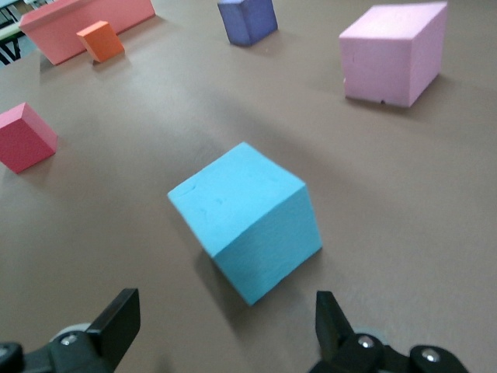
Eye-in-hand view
Input: If this photo were rotated a full 360 degrees, would the orange cube seen at 99,38 end up to the left or right of the blue block seen at 249,19? Return JSON.
Output: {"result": "left"}
Input: Does the blue block seen at 249,19 fail to be farther from the lens than the orange cube seen at 99,38? Return JSON.
Output: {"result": "yes"}
